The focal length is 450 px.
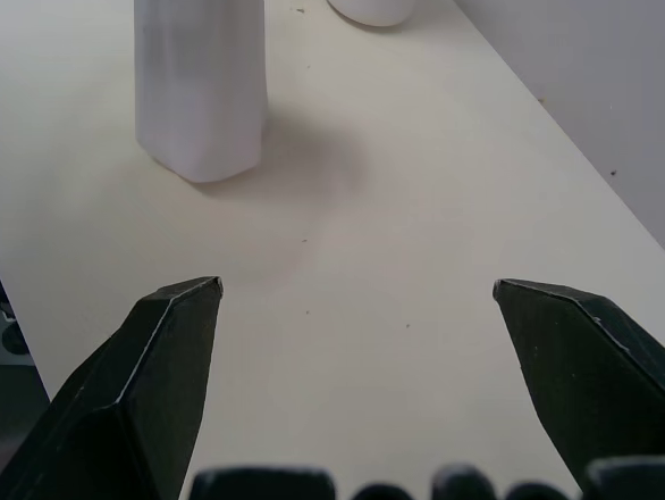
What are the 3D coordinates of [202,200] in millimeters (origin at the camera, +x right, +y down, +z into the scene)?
(-77, -30, 266)

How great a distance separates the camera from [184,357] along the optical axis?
0.077 meters

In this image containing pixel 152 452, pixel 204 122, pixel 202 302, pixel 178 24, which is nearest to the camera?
pixel 152 452

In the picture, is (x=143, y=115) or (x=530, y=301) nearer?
(x=530, y=301)

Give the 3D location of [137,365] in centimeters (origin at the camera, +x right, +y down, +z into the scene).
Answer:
(-2.7, 1.6, 6.2)

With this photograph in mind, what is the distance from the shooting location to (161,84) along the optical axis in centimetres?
21.0

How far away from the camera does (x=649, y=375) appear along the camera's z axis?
0.202 feet

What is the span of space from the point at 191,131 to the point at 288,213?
77mm

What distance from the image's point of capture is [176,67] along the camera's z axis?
0.198m

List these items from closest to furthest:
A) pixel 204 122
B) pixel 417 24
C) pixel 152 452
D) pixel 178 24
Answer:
pixel 152 452 → pixel 178 24 → pixel 204 122 → pixel 417 24

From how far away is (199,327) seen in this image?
8.6cm

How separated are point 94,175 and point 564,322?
25.7cm

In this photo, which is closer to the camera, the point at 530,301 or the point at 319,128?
the point at 530,301

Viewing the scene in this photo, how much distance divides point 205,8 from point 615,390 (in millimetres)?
184

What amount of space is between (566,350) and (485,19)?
423mm

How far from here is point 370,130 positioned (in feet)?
1.055

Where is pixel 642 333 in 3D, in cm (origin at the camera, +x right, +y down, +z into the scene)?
(4.7, 1.3, 6.9)

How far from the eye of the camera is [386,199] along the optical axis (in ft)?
0.986

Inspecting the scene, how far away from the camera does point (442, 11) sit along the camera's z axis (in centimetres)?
39.8

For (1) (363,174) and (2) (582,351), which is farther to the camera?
(1) (363,174)

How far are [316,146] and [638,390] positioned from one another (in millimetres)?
262

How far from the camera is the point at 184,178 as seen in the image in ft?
0.879

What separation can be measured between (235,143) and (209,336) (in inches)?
6.66
